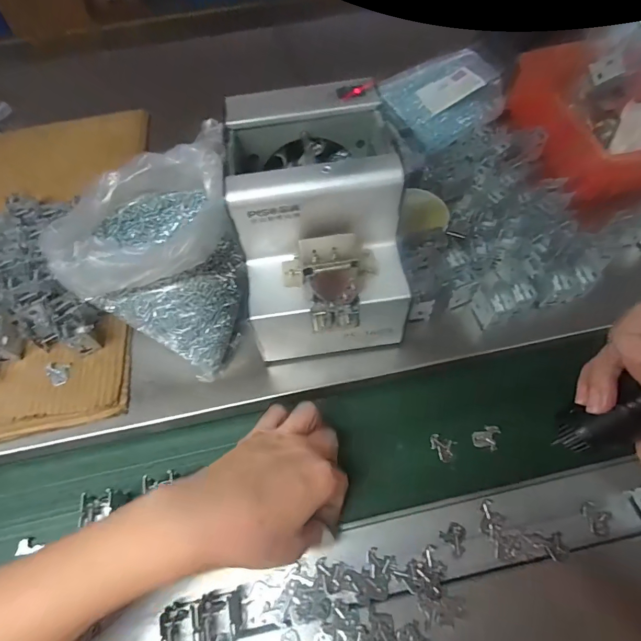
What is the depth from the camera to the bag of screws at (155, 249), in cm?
36.2
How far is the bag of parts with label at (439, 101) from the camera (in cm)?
49.9
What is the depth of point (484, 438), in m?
0.35
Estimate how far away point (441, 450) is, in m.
0.34
